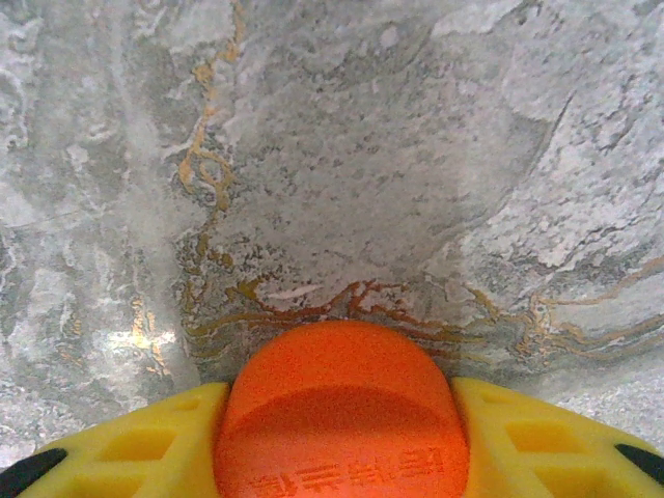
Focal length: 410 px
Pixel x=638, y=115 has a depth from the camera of 0.068 metres.
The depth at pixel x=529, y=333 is 0.087 metres.
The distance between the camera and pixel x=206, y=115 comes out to 0.068 metres.
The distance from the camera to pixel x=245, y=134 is 0.069 metres.
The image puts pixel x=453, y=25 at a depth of 0.062 metres.
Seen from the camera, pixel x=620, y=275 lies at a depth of 0.081 metres.
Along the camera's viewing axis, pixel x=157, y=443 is 0.065 metres out.
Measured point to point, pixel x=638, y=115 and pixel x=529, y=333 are 0.046 metres apart.
